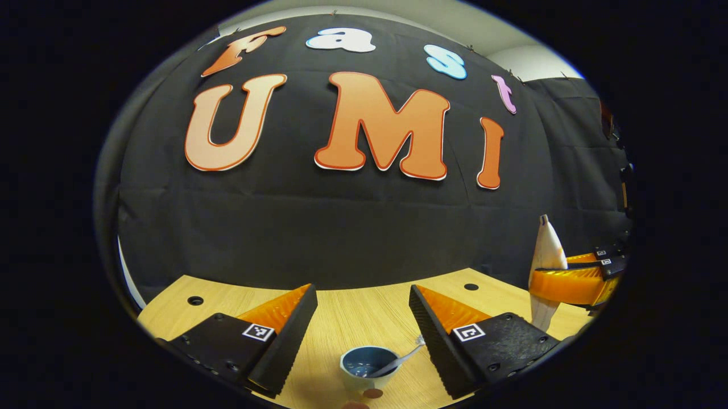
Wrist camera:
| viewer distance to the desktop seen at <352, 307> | 0.443 metres |
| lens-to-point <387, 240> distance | 0.523 metres |
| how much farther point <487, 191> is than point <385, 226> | 0.085 metres |
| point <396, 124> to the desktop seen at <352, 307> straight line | 0.592 metres |
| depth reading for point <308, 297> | 0.120 metres |
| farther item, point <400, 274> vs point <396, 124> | point <400, 274> |
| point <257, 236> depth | 0.416 metres |
